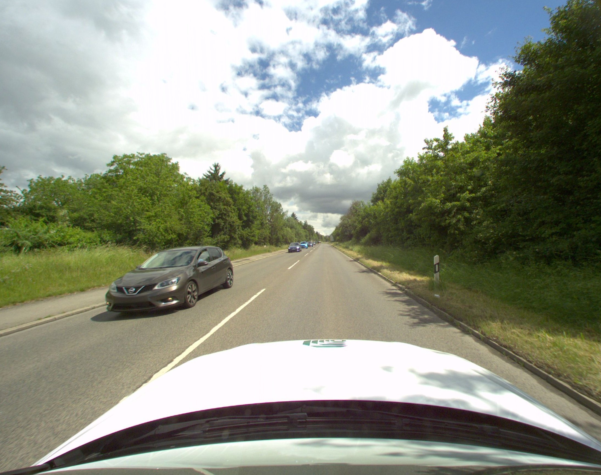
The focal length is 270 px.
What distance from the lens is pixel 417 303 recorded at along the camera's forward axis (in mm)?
6133

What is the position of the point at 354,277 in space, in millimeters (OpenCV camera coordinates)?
(2267, 1602, 10723)

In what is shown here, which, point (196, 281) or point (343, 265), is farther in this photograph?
point (343, 265)

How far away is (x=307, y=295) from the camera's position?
7469 millimetres

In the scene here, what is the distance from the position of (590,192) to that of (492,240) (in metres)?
3.17

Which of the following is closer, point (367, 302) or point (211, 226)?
point (367, 302)

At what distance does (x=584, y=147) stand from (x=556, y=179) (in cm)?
91

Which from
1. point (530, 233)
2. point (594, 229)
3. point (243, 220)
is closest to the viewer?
point (594, 229)

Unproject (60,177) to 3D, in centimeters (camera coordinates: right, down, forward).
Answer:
(-3712, -918, 4456)

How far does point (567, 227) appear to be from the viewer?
23.7 ft

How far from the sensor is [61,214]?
32238mm

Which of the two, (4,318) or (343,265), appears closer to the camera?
(4,318)

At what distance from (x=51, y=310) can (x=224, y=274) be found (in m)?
4.22

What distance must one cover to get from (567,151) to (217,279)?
34.5 feet

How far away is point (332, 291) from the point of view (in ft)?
26.1

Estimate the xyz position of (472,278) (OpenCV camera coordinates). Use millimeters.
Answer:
(5517, 1293, 8090)

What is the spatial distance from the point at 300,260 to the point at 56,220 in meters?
26.9

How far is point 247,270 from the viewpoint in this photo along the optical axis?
15558 millimetres

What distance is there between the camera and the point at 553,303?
4.63 m

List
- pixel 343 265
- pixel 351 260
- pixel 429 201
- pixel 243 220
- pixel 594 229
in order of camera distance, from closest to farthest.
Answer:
pixel 594 229 < pixel 429 201 < pixel 343 265 < pixel 351 260 < pixel 243 220

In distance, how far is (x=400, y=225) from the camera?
21378 mm

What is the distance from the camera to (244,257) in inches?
1096

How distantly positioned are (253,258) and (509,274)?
23.3 m
